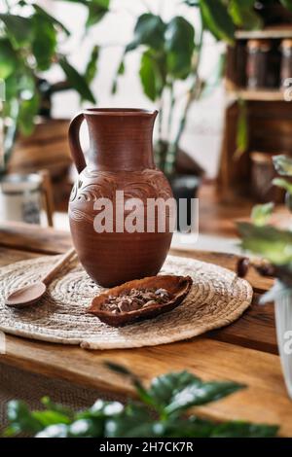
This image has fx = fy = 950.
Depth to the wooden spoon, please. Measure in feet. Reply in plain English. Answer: The distance from the camera to the wooden spoon comes out to 4 feet.
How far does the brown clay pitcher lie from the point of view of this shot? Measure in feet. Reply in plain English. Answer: From the lens, the brown clay pitcher is about 4 feet away.
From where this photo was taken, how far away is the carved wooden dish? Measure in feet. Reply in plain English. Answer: Measured from the camera, the carved wooden dish is 4 feet away.
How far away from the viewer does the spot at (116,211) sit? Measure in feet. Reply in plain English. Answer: The camera sees the spot at (116,211) at a depth of 4 feet.
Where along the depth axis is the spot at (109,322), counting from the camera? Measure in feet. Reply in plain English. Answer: From where the picture was taken, the spot at (109,322) is about 4 feet away.
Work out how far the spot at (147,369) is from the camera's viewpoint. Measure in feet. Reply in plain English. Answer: The distance between the lens and the spot at (147,369) is 4 feet.
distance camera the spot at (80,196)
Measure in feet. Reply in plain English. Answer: In this image, the depth of the spot at (80,196) is roughly 4 feet.
